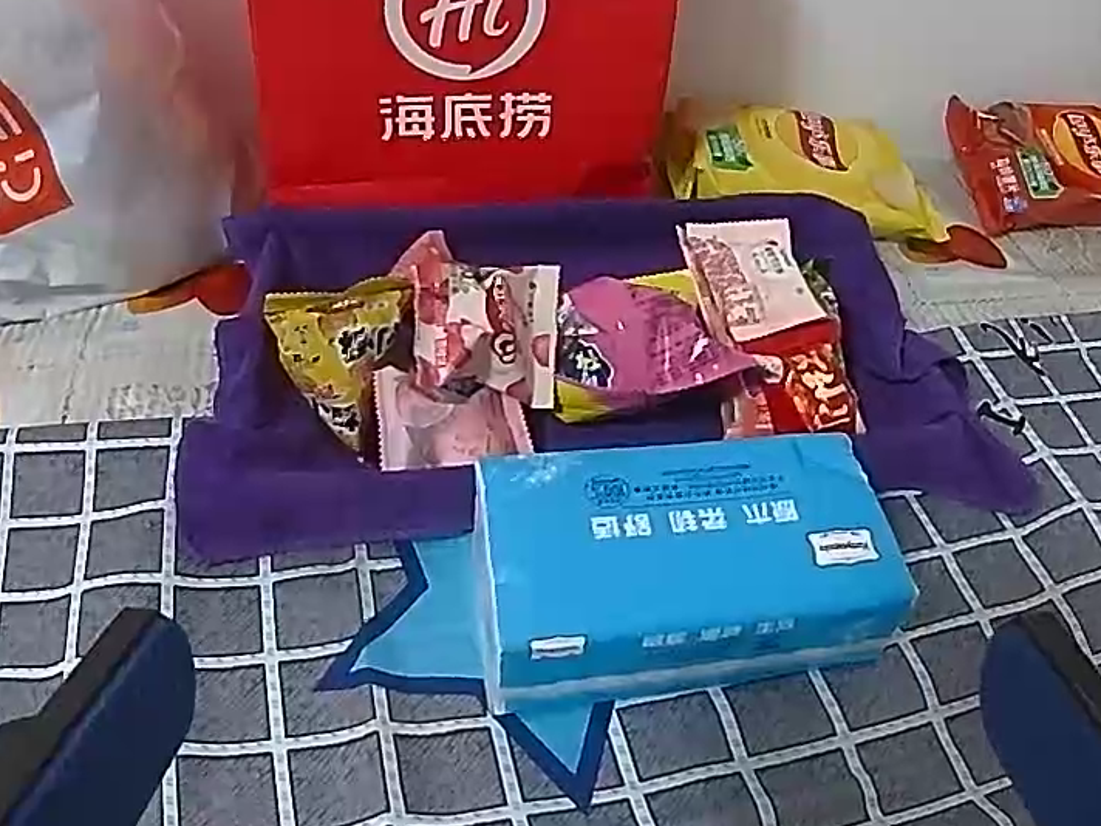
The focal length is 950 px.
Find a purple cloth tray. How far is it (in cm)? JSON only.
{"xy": [263, 478], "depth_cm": 36.5}
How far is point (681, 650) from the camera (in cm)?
32.2
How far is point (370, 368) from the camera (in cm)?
40.7
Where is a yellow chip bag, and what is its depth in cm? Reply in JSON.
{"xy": [744, 150], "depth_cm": 59.5}
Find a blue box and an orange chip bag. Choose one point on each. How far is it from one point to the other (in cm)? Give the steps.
Blue box: at (701, 562), depth ≈ 32.9 cm
Orange chip bag: at (1036, 164), depth ≈ 64.7 cm
Gap across the image ≈ 36.6 cm
Depth gap = 64.7 − 32.9 = 31.8 cm
Total distance = √(gap across the image² + depth gap²) = √(36.6² + 31.8²) = 48.5 cm
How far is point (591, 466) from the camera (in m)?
0.359
